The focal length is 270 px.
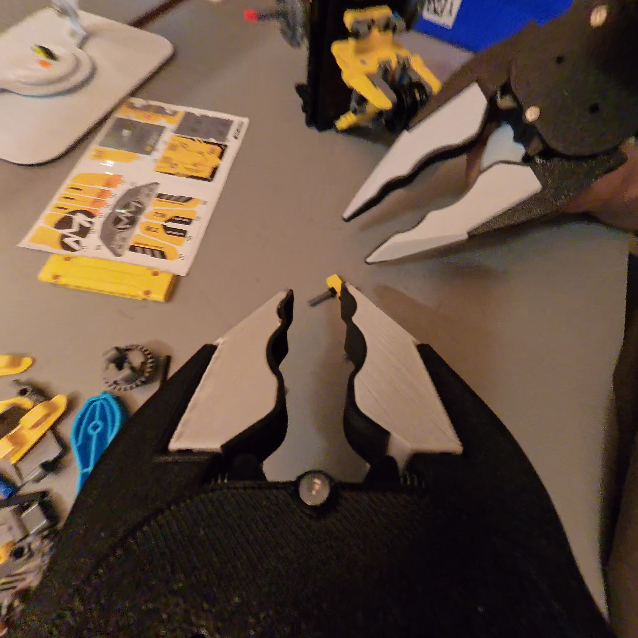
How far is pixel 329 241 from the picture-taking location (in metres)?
0.229

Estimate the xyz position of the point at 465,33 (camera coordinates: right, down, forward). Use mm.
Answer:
(188, -366, 343)

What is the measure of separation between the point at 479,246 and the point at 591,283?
0.100 m

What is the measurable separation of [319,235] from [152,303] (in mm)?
141

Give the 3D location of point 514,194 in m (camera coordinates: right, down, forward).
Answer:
(0.109, -0.069, 0.149)

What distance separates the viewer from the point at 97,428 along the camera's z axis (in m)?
0.157

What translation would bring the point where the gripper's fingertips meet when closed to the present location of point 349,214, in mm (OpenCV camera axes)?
(22, -61, 41)

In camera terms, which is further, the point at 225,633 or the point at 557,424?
the point at 557,424

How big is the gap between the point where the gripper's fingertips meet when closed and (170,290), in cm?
11.9

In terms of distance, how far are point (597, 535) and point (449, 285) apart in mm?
180

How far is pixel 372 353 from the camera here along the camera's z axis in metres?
0.091

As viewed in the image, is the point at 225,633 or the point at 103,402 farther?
the point at 103,402

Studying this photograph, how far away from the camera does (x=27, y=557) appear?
130 millimetres

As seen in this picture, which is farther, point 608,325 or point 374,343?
point 608,325

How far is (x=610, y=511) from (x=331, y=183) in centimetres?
31.4

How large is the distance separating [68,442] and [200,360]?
144 millimetres

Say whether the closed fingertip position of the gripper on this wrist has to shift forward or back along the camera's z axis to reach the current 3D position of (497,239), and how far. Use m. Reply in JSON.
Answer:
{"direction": "forward", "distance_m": 0.091}

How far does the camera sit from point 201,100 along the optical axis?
28.2 cm

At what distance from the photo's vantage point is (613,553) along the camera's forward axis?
155 mm

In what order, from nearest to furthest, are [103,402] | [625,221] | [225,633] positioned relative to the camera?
[225,633] < [103,402] < [625,221]

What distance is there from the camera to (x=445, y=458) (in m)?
0.061

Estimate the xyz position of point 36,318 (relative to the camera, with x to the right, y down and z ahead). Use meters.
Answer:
(-0.195, 0.000, 0.185)

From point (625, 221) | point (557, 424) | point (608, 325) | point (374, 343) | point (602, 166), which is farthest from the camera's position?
point (625, 221)

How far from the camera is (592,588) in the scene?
152 millimetres

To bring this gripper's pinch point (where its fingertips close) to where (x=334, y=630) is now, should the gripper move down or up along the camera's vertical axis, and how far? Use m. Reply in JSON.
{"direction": "down", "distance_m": 0.057}

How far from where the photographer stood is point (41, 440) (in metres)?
0.157

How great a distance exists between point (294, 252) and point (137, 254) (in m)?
0.123
